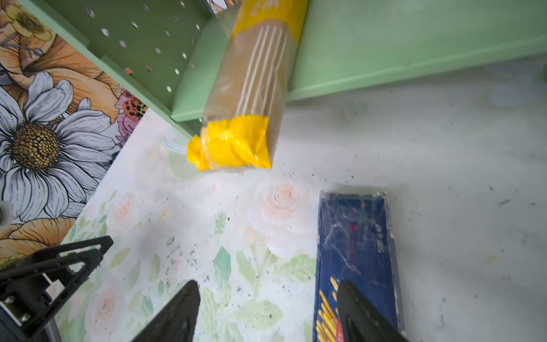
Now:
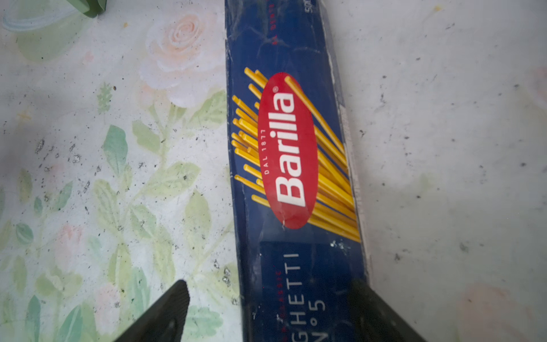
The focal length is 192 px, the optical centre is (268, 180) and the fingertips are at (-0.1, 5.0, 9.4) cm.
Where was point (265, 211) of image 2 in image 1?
out of view
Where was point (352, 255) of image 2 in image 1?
out of view
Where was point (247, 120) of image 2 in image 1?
[329, 317]
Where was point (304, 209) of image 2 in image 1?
out of view
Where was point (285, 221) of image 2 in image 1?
out of view
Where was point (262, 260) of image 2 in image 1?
out of view
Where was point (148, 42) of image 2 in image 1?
[256, 194]
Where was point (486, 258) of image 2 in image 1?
out of view
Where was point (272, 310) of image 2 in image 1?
out of view
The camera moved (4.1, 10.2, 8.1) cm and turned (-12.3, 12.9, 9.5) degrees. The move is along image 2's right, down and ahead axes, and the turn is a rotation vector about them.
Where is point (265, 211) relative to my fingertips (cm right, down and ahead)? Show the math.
In image 1: out of view, so can't triangulate
Estimated depth ≈ 10.6 cm
Right of the camera = (x - centre x) * depth / focal length = (265 - 268) * 10.6 / 192 = -0.2 cm
Down from the camera = (y - centre y) * depth / focal length = (211 - 180) * 10.6 / 192 = 1.7 cm
Offset = (right, down, depth) - fingertips = (-0.2, 1.7, 10.6) - (-0.1, 5.0, 9.4) = (-0.1, -3.3, 1.2) cm
Would the fingertips close on that exact spot? no
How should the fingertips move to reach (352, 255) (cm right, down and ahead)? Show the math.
In image 1: out of view, so can't triangulate
Estimated depth ≈ 9.3 cm
Right of the camera ≈ 4.1 cm
Down from the camera ≈ 3.4 cm
Offset = (right, down, depth) - fingertips = (4.1, 3.4, 9.3) - (-0.1, 5.0, 9.4) = (4.2, -1.6, -0.1) cm
Would the fingertips close on that exact spot? maybe
